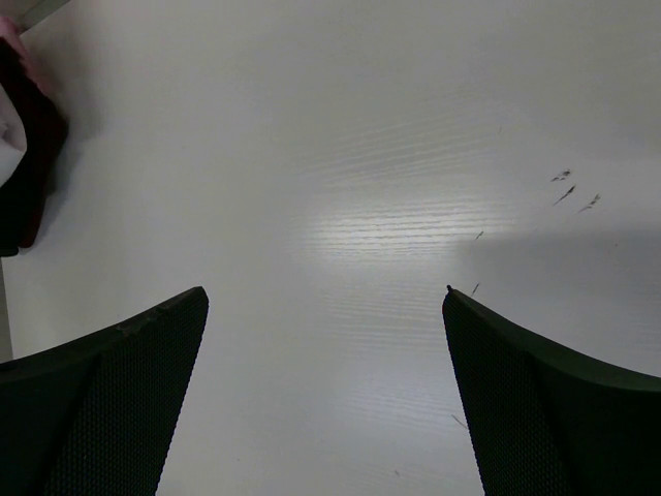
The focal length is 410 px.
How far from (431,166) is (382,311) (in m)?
0.11

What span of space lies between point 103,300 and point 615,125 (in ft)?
1.80

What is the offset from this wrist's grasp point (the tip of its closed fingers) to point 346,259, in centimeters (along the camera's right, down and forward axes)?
(1.1, -0.7, 17.0)

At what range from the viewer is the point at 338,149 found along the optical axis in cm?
31.5

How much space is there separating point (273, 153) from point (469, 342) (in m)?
0.27

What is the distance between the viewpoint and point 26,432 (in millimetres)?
65

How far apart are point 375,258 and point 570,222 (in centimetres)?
13.1

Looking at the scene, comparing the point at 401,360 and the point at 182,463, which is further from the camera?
the point at 182,463

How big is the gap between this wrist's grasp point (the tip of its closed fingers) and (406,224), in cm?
15.6

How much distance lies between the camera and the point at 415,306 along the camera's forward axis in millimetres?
293

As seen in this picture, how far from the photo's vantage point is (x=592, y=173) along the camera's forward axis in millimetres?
232

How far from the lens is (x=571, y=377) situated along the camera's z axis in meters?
0.07

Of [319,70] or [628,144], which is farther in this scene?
[319,70]

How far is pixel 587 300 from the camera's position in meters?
0.24

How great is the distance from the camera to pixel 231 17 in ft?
1.18

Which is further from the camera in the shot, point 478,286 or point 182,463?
point 182,463

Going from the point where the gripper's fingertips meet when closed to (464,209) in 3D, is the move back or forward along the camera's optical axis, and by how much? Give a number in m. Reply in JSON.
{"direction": "forward", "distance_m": 0.121}

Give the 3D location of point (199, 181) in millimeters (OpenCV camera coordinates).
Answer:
(-138, -63, 398)

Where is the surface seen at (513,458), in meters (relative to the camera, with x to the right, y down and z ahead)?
(0.039, 0.047, 0.089)

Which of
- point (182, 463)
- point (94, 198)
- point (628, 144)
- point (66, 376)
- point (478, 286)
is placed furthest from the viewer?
point (94, 198)

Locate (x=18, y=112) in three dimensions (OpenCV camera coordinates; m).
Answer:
(-0.384, -0.159, 0.479)

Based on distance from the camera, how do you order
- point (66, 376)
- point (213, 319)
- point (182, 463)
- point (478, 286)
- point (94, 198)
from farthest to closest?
point (94, 198), point (182, 463), point (213, 319), point (478, 286), point (66, 376)

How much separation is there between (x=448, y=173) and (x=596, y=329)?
5.15 inches

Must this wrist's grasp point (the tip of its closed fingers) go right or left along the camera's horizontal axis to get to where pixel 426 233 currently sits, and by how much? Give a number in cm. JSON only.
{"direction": "right", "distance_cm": 6.6}

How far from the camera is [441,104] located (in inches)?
10.71

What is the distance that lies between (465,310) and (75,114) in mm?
560

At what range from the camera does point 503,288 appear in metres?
0.26
